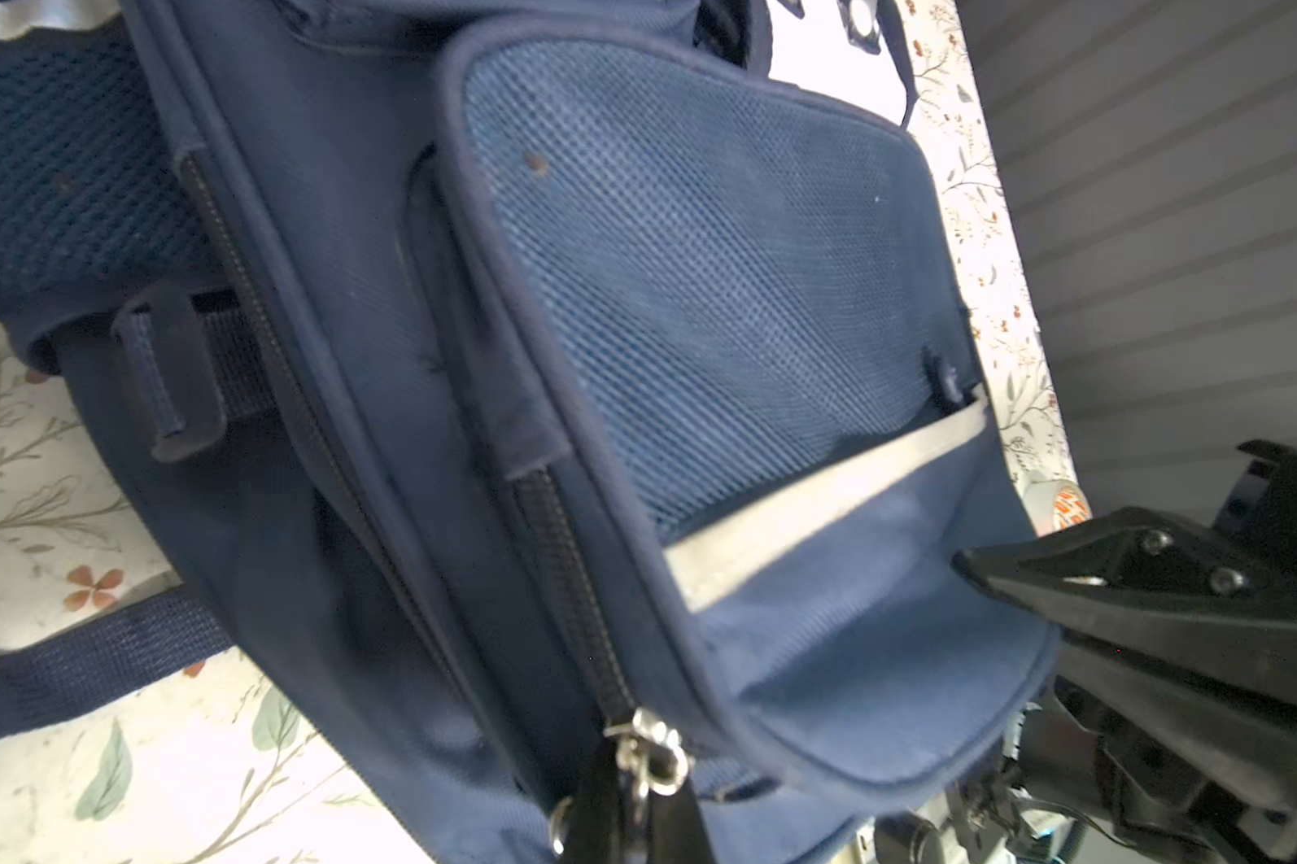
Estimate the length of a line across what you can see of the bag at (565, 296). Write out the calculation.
Real size: about 23.0 cm
Edges: (184, 580), (830, 100)
Size in pixels = sqrt((830 - 184)^2 + (580 - 100)^2) = 805 px
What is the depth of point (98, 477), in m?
0.173
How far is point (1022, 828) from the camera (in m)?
0.424
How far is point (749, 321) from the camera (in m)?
0.113
